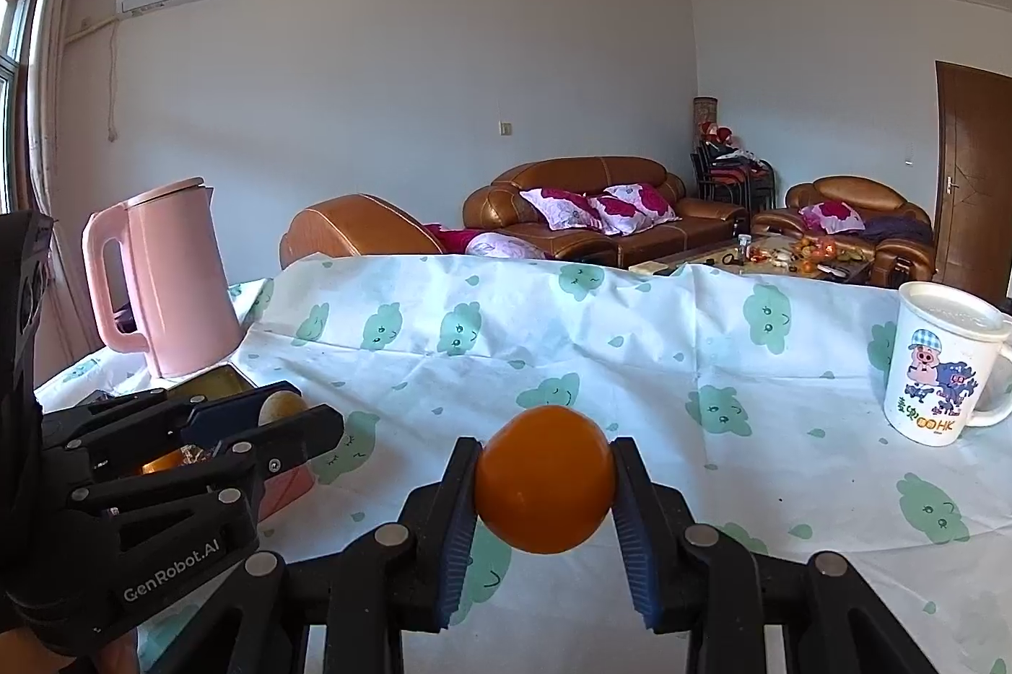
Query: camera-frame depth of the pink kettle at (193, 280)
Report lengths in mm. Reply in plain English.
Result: About 381 millimetres from the camera.
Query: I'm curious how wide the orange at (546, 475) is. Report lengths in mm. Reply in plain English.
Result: About 34 millimetres.
